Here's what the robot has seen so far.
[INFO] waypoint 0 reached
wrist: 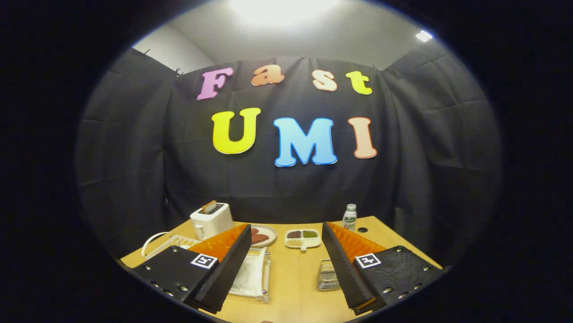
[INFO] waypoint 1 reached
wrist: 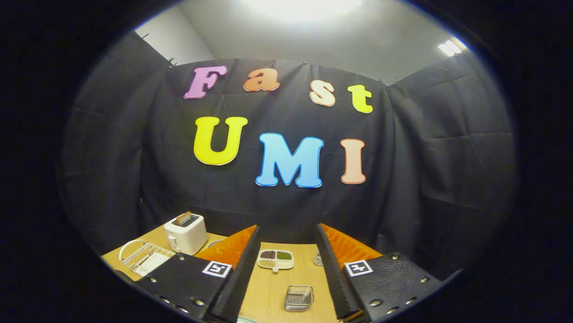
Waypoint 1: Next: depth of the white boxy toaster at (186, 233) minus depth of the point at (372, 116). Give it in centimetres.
-45.7 centimetres

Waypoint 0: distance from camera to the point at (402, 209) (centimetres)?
70.5 centimetres

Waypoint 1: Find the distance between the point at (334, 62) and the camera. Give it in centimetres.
92.3 centimetres

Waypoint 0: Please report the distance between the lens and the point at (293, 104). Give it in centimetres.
79.5 centimetres

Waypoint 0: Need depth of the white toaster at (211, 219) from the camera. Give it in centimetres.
46.6 centimetres

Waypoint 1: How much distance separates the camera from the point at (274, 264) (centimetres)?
50.0 centimetres

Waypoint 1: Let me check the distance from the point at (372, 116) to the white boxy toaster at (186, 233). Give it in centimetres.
125.3 centimetres

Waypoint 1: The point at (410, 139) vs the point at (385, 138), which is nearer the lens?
the point at (410, 139)

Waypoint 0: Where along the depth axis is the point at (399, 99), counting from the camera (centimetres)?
71.5 centimetres

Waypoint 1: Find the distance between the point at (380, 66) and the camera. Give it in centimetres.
92.0 centimetres

